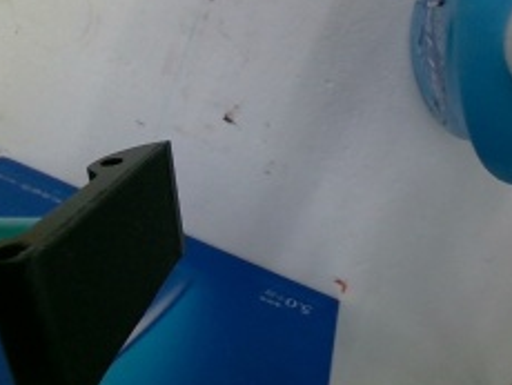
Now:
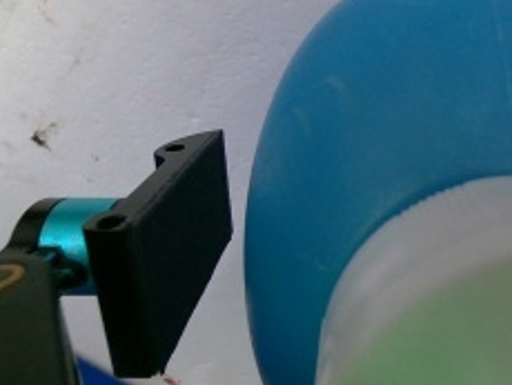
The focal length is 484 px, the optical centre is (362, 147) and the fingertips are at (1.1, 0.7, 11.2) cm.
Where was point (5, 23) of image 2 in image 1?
[198, 43]
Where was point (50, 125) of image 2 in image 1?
[234, 107]
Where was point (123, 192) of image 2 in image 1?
[287, 147]
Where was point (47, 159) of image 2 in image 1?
[236, 131]
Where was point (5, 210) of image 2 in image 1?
[212, 174]
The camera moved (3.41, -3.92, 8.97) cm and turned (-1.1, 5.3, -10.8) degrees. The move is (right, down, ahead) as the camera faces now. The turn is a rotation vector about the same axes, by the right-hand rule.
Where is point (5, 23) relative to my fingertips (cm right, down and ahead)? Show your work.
Same point in image 1: (198, 43)
Lens distortion: small
Corrected for the turn = (198, 43) rotated by (1.1, -5.3, 10.8) degrees = (170, -5)
Parallax in x = 170 - 5 = 165 px
Pixels from centre = 170 - 362 = -192 px
Depth = (focal length * move right - pixels from centre * move ahead) / parallax = (484 * 3.41 - (-192) * 8.97) / 165 = (1650.44 - (-1722.24)) / 165 = 3372.68 / 165 = 20.4 cm
Right of the camera ~ -15.3 cm
Down from the camera ~ -5.3 cm
From the fingertips = (right, down, depth) - fingertips = (-15.3, -5.3, 20.4) - (1.1, 0.7, 11.2) = (-16.4, -6.0, 9.2) cm
Between the fingers? no
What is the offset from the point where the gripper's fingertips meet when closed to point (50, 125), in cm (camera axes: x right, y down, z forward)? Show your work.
Same point in image 1: (234, 107)
Lens distortion: small
Corrected for the turn = (234, 107) rotated by (1.1, -5.3, 10.8) degrees = (196, 68)
Parallax in x = 196 - 50 = 146 px
Pixels from centre = 196 - 362 = -166 px
Depth = (focal length * move right - pixels from centre * move ahead) / parallax = (484 * 3.41 - (-166) * 8.97) / 146 = (1650.44 - (-1489.02)) / 146 = 3139.46 / 146 = 21.5 cm
Right of the camera = (x - centre x) * depth / focal length = (50 - 362) * 21.5 / 484 = -13.9 cm
Down from the camera = (y - centre y) * depth / focal length = (125 - 147) * 21.5 / 484 = -1.0 cm
From the fingertips = (right, down, depth) - fingertips = (-13.9, -1.0, 21.5) - (1.1, 0.7, 11.2) = (-15.0, -1.7, 10.3) cm
Between the fingers? no
